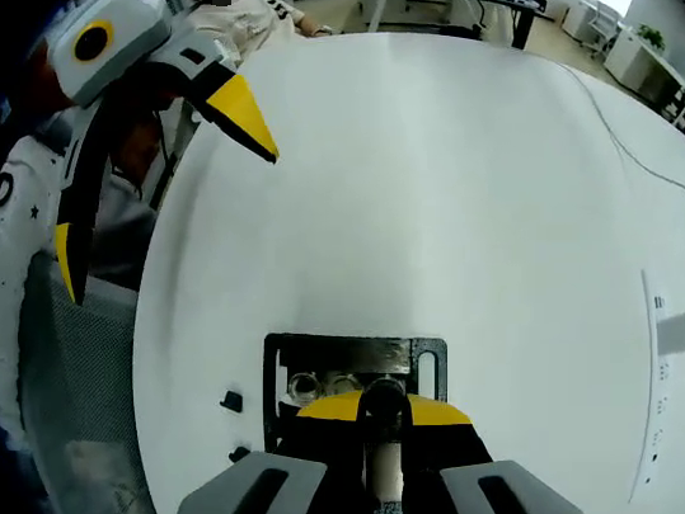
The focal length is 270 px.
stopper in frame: Y
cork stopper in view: N
